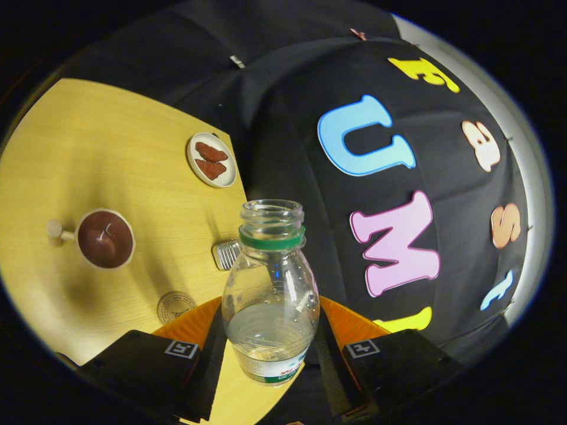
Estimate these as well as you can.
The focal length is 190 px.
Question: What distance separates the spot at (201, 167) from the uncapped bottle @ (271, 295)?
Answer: 51.9 cm.

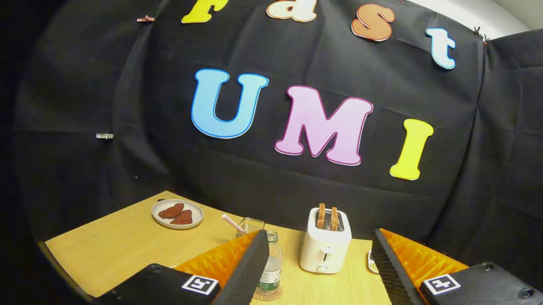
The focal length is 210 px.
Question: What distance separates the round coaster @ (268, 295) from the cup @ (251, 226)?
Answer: 28.2 cm.

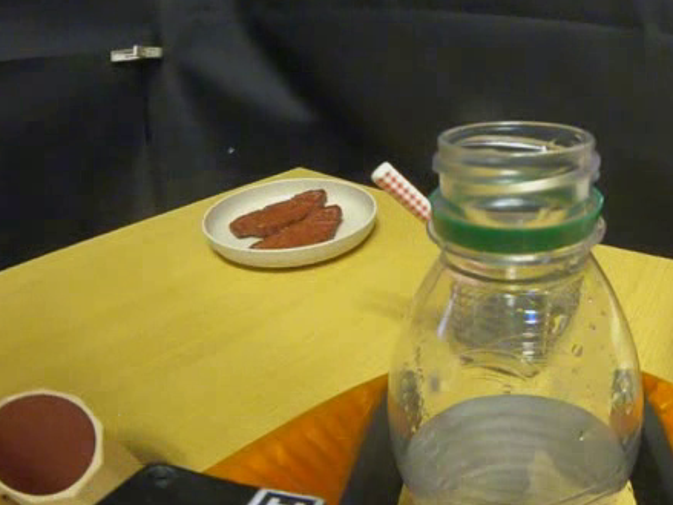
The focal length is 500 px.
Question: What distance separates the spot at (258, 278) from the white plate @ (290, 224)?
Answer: 9.8 cm.

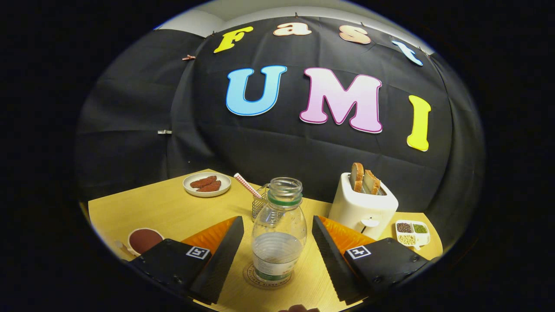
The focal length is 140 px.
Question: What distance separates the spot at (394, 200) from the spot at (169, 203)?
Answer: 61.8 cm.

